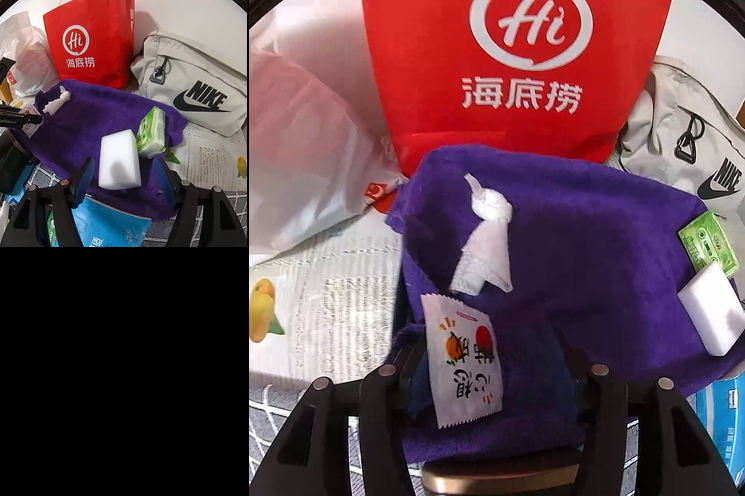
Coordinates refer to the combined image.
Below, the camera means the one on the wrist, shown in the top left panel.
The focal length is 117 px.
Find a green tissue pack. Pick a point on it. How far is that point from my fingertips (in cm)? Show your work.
Where the fingertips would meet: pixel (125, 161), depth ≈ 12.9 cm
Green tissue pack: pixel (152, 135), depth ≈ 15.9 cm
Forward = object depth - fingertip depth = 15.9 - 12.9 = 3.0 cm
Right of the fingertips ≈ 3.7 cm
Down from the fingertips ≈ -2.7 cm
Distance = √(forward² + right² + down²) = √(3.0² + 3.7² + (-2.7)²) = 5.5 cm
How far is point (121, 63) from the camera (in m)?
0.241
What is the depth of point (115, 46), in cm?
20.5
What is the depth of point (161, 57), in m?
0.205
